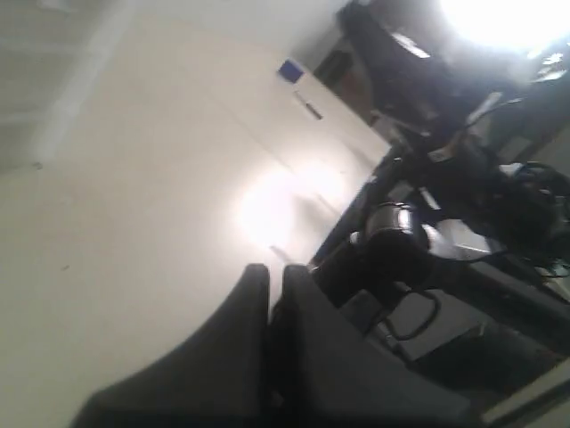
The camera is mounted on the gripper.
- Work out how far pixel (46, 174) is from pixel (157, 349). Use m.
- Approximately 0.212 metres.
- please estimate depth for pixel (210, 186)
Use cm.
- Roughly 60.4 centimetres.
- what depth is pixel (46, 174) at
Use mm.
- It's roughly 438 millimetres from the lens.
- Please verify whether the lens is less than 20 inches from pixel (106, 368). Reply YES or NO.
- YES
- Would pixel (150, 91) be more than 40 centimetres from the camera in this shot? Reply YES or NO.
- YES
